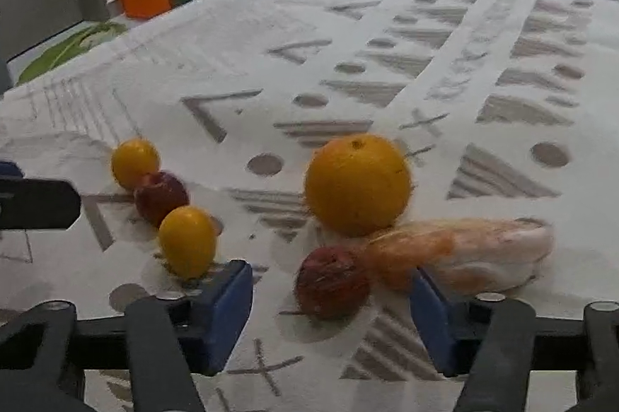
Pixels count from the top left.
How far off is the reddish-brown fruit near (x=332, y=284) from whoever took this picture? 0.17 m
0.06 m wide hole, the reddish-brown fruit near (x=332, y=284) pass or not yep
